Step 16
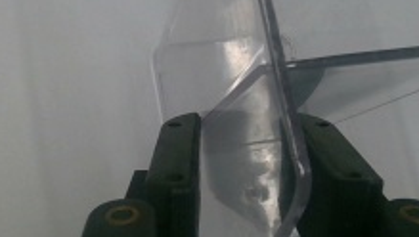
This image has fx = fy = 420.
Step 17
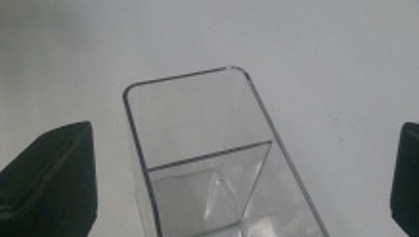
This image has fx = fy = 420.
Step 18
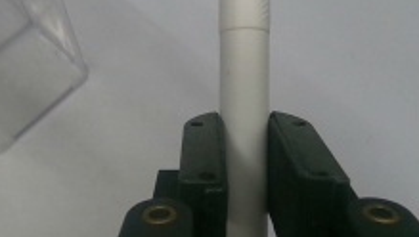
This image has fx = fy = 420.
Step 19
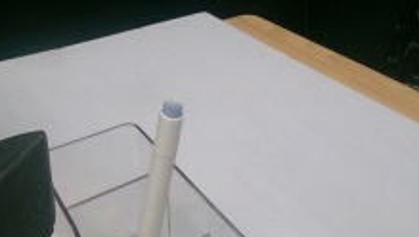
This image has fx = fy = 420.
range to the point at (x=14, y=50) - 81.4 cm
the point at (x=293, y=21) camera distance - 161.3 cm
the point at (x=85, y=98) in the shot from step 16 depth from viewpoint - 15.4 cm
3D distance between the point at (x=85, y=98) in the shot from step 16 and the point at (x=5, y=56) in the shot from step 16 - 3.2 cm
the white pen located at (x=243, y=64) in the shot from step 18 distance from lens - 8.4 cm
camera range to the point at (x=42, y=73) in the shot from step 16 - 15.1 cm
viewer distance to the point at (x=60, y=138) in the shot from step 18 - 18.5 cm
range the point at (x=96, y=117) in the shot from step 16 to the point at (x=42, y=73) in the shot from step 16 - 2.5 cm
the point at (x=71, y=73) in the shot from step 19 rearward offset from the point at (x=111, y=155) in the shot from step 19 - 26.2 cm
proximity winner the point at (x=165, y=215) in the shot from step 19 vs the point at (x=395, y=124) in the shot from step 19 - The point at (x=165, y=215) in the shot from step 19
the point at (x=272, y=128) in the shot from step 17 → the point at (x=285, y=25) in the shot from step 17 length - 23.0 cm
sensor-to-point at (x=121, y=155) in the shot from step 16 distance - 15.3 cm
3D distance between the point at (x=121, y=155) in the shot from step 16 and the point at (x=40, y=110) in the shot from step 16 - 3.3 cm
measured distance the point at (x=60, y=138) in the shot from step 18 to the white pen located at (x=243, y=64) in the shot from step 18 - 12.7 cm
